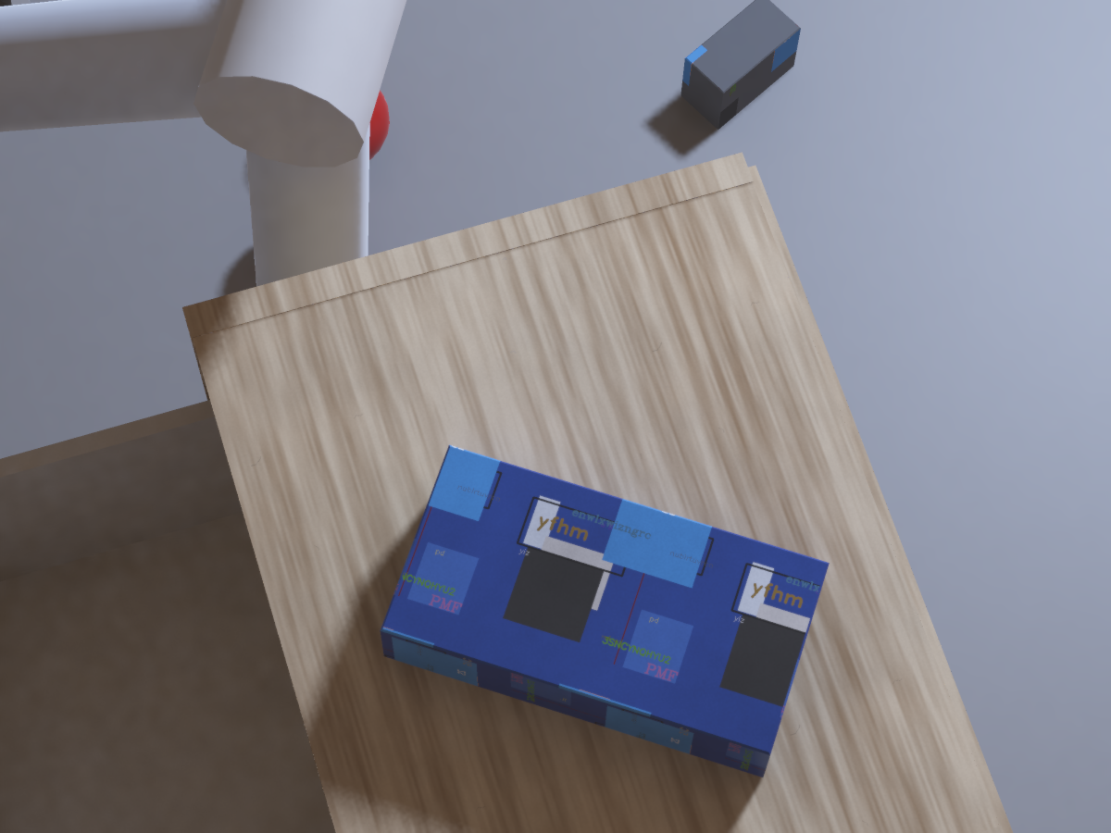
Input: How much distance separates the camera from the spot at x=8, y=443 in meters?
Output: 1.80 m.
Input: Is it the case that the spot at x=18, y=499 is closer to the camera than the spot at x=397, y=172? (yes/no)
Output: Yes.
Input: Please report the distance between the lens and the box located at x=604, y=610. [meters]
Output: 1.03 m.
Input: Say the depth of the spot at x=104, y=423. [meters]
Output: 1.80 m.
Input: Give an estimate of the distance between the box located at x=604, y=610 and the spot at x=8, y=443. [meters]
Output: 0.86 m.
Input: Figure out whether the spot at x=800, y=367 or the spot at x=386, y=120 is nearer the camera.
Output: The spot at x=800, y=367.
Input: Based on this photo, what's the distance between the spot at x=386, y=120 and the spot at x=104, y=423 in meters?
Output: 0.28 m.
